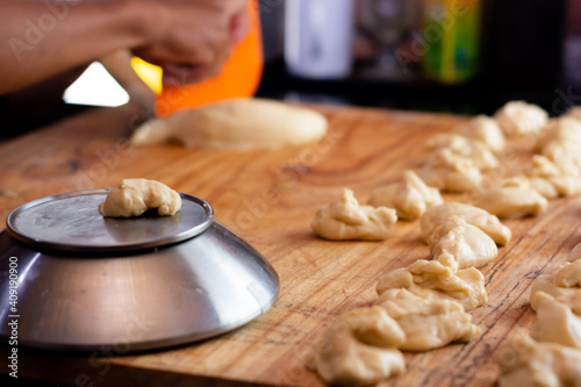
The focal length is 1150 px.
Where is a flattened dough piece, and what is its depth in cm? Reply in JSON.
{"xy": [236, 127], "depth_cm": 136.2}
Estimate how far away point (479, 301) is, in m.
0.907
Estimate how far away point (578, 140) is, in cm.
130.9
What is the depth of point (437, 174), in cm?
120.1
